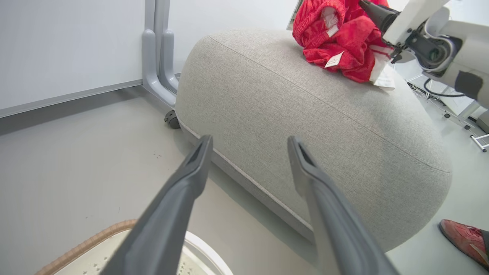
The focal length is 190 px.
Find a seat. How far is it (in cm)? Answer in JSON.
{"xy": [305, 126], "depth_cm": 30.4}
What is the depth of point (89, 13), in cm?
40.4
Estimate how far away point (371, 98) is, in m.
0.32
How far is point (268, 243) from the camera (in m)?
0.43
